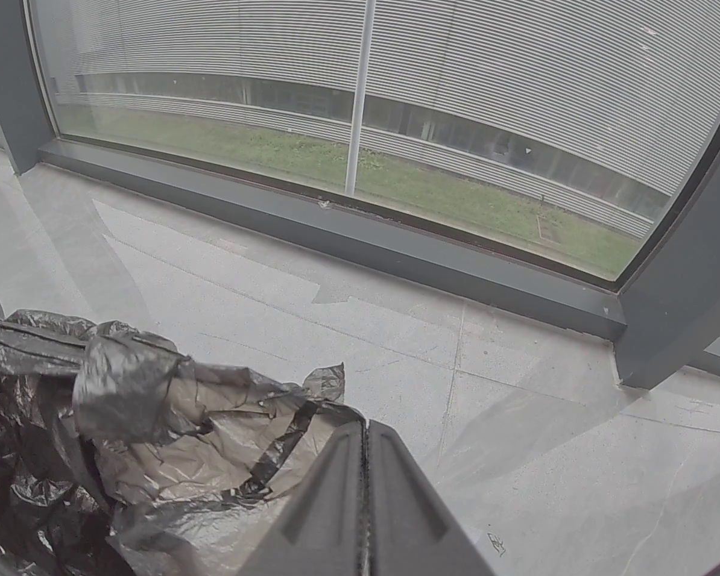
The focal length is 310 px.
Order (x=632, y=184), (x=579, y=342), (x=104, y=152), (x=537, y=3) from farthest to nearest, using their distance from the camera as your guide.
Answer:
(x=104, y=152), (x=579, y=342), (x=632, y=184), (x=537, y=3)

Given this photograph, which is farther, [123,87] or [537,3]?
[123,87]

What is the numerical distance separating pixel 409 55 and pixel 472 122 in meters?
0.114

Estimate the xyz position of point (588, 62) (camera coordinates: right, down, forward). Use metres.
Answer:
(0.262, -0.250, 0.253)

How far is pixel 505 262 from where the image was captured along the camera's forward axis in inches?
16.70

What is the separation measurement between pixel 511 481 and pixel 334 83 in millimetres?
521

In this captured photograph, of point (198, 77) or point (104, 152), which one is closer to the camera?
point (198, 77)

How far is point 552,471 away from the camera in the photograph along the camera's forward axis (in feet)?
0.946

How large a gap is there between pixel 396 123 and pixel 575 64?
0.237 m

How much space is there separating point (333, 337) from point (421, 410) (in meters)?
0.130

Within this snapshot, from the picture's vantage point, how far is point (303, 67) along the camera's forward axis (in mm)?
366

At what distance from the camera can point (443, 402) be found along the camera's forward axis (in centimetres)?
33.3

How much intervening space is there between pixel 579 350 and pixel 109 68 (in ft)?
3.199

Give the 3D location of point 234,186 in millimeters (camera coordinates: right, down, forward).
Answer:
(-212, -168, 487)

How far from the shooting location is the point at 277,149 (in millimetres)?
466

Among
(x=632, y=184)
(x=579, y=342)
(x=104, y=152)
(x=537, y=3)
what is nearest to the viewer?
(x=537, y=3)

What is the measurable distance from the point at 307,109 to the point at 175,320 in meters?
0.340

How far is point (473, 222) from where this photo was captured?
44.2 centimetres

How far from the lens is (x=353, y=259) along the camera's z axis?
1.477ft

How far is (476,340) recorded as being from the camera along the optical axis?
0.389 metres

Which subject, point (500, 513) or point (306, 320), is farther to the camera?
point (306, 320)

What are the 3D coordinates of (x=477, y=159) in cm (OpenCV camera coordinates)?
(15.8, -16.9, 38.2)

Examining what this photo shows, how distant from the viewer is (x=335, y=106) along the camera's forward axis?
0.393m
